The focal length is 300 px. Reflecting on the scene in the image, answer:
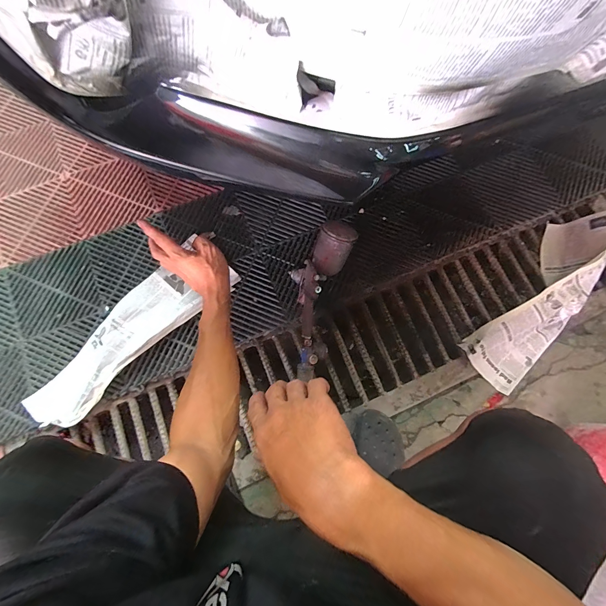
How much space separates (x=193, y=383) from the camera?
415 mm

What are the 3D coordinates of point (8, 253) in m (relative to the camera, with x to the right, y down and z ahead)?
(-0.765, -0.128, 0.767)

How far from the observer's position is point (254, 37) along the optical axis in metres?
0.281

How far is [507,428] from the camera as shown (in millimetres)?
258

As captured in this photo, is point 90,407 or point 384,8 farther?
point 90,407

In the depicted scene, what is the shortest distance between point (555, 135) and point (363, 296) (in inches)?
28.81

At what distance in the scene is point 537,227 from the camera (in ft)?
2.588

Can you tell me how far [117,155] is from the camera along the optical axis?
2.656 ft

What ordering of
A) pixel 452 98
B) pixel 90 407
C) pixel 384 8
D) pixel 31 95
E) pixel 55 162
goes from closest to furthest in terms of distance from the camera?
pixel 384 8 → pixel 31 95 → pixel 452 98 → pixel 90 407 → pixel 55 162

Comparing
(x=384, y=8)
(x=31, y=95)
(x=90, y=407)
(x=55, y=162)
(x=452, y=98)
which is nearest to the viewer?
(x=384, y=8)

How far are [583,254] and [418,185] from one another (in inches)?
17.16

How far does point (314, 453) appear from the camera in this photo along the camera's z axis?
0.241 m

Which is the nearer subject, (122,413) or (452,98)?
(452,98)

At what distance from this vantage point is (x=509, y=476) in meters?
0.234

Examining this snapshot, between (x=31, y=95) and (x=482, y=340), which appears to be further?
(x=482, y=340)

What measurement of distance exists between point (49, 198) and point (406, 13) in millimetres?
967

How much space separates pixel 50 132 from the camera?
85.9 cm

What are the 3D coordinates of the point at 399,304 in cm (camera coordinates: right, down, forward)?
(24.5, 0.4, 74.8)

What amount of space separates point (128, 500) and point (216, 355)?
19.0 cm

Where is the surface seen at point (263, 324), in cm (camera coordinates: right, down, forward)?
(-9.6, 5.2, 71.1)

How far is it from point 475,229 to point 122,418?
0.991 meters

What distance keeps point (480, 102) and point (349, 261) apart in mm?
387

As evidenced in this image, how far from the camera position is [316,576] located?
30.4cm
